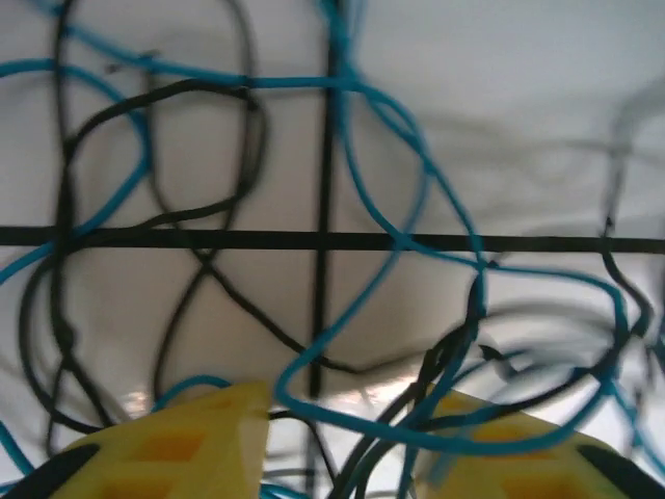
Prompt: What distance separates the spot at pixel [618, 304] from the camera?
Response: 11.3 cm

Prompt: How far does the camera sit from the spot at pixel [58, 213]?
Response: 8.0 cm

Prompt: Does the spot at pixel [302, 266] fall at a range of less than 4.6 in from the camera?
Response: yes

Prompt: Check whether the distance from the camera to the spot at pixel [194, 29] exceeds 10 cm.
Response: no

